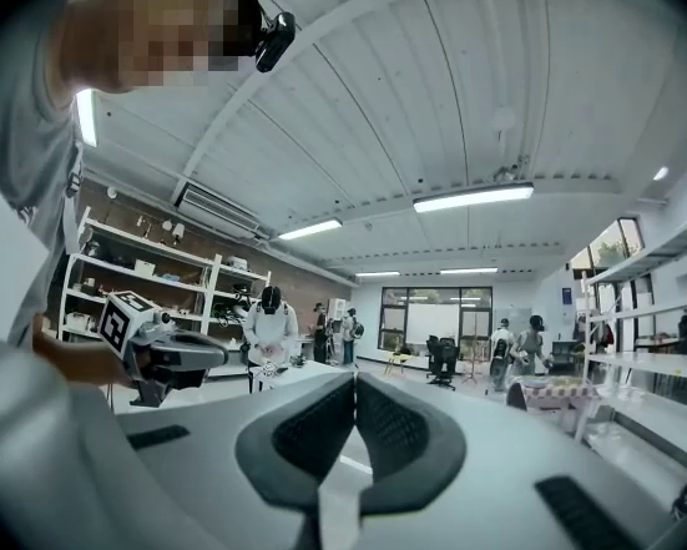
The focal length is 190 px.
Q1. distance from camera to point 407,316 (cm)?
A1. around 492.0 cm

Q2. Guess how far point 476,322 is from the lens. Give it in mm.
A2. around 4074 mm

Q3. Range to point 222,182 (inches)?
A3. around 89.1 in

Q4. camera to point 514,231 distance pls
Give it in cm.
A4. around 227.7 cm

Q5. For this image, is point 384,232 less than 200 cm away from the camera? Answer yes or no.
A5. no

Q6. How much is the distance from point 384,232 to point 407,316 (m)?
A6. around 2.694 m

